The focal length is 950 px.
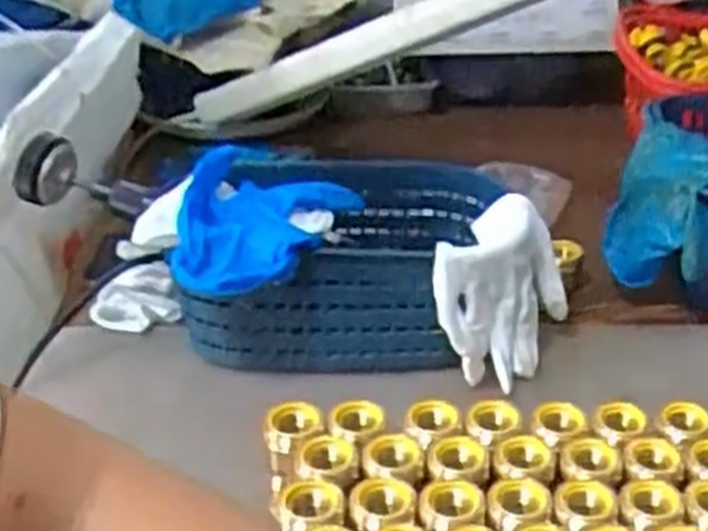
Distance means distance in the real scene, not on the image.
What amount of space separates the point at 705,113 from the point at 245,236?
0.40 metres

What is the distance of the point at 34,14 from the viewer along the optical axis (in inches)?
32.50

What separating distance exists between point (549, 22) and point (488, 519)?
0.61m

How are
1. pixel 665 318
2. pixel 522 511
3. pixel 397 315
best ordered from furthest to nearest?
pixel 665 318, pixel 397 315, pixel 522 511

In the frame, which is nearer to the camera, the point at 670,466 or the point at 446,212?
the point at 670,466

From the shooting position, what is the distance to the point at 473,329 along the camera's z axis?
23.11 inches

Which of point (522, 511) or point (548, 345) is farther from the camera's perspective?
point (548, 345)

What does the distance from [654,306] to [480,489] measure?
1.008ft

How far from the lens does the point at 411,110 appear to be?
101.6 cm

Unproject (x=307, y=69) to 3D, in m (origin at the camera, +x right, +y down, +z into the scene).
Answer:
(-0.032, -0.156, 0.810)

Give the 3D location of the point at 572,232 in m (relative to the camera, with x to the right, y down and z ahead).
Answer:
(0.170, -0.026, 0.724)

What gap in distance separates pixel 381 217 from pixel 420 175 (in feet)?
0.14

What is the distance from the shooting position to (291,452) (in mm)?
481

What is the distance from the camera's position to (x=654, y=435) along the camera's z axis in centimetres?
47.8

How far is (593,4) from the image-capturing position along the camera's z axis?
89.3cm

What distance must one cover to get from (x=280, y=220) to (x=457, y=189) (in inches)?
5.86

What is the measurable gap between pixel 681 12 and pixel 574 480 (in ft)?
1.91

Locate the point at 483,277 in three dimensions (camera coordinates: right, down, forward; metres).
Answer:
(0.080, 0.008, 0.582)

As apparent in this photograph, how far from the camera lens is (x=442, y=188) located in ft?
2.29

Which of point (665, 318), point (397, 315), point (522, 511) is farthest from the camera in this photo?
point (665, 318)

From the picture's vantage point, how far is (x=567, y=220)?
0.73m

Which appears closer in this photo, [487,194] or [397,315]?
[397,315]

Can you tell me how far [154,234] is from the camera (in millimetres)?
620
